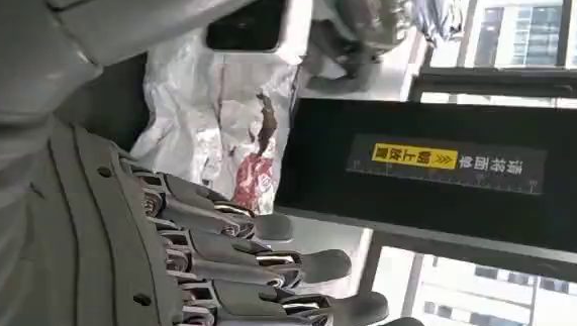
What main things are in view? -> Grey robot hand, crumpled plastic packages, black panel with a yellow label, windows
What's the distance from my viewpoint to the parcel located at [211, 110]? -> about 0.400 m
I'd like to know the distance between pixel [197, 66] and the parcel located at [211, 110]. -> about 0.041 m
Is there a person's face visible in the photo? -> No, there is no face in view.
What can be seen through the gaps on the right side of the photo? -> Bright windows with the outside of a building beyond them.
